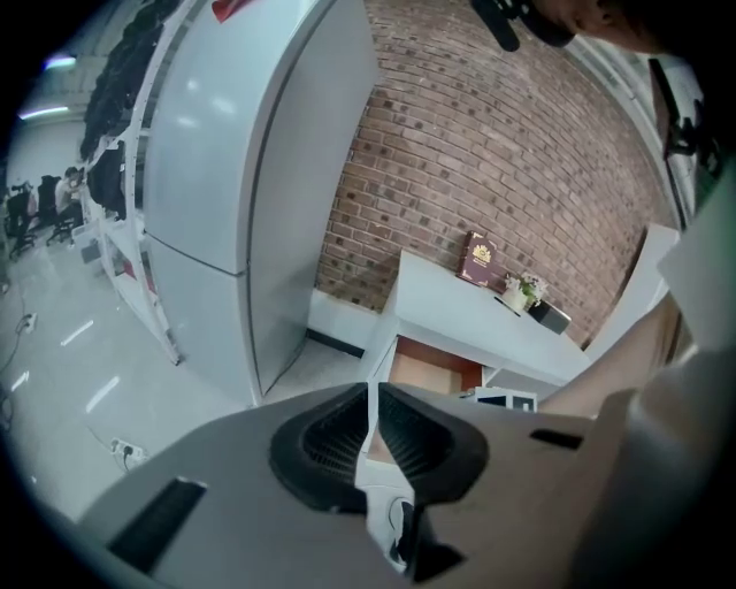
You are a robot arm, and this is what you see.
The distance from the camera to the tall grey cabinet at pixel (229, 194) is 24 cm.
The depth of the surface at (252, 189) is 27 cm.
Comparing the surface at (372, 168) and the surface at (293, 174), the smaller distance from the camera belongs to the surface at (293, 174).
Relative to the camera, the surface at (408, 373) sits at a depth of 48 cm.
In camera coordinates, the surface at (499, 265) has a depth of 77 cm.
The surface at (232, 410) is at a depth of 57 cm.
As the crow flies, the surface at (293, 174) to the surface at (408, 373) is 64 cm.
